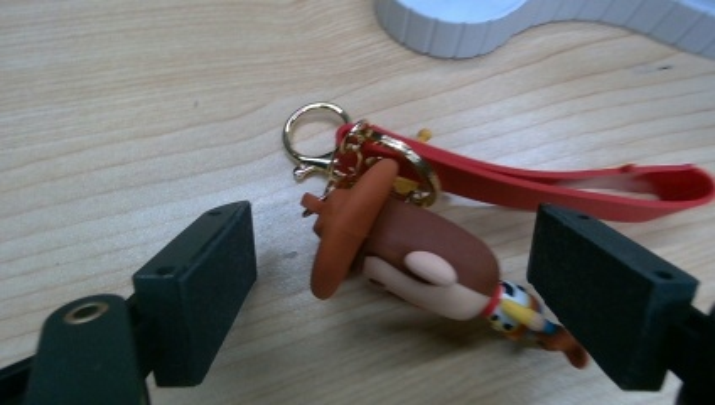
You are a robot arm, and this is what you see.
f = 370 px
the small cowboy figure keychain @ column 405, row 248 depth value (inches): 3.1
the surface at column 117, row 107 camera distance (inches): 4.9
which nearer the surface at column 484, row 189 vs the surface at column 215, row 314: surface at column 215, row 314
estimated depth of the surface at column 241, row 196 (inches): 4.5
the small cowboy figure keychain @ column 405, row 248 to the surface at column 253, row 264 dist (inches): 1.8
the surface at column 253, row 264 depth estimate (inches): 4.0
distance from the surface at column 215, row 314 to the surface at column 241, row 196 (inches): 2.0
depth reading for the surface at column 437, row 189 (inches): 3.6
